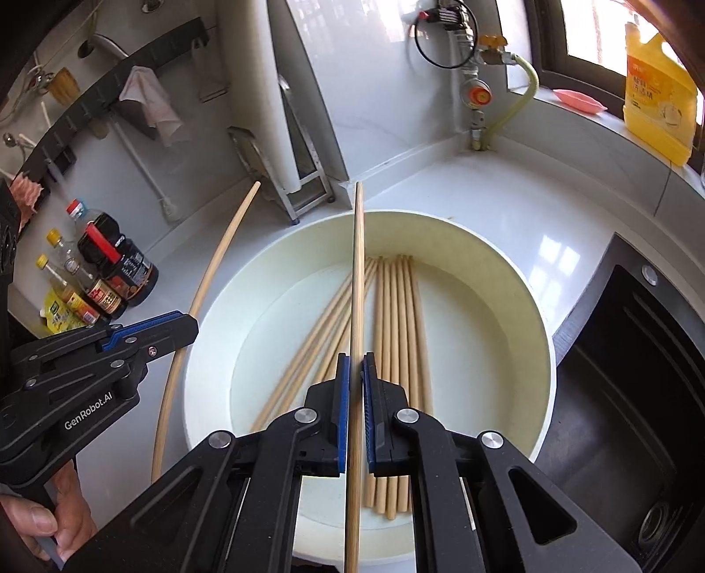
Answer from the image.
<question>How far into the scene is pixel (581, 312), counting from the camera? Reply in plain English.</question>
<answer>It's roughly 21.9 centimeters from the lens.</answer>
<question>Tell me the distance from the viewpoint to pixel (292, 110). Reply in plain English.</question>
<answer>28.9 centimeters.</answer>
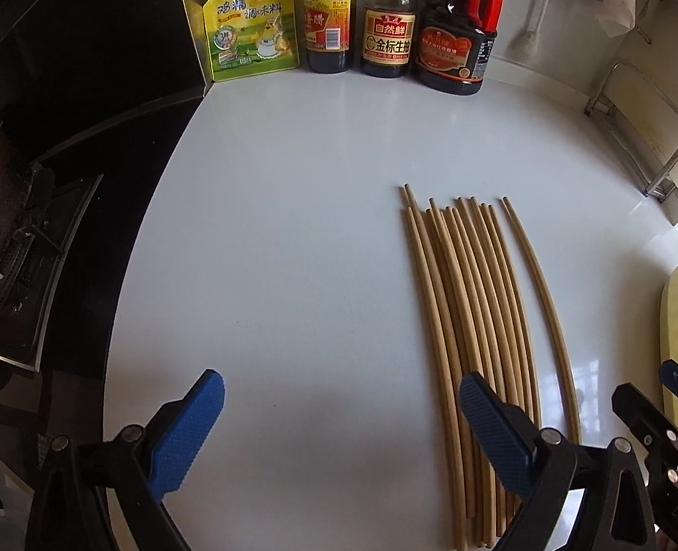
<question>How far into the scene is pixel (247, 322), counting from the camera? Reply in plain English.</question>
<answer>It's roughly 17.6 centimeters from the lens.</answer>
<question>Tell me the distance from the viewpoint to pixel (304, 249). Reply in plain English.</question>
<answer>20.0 centimeters.</answer>
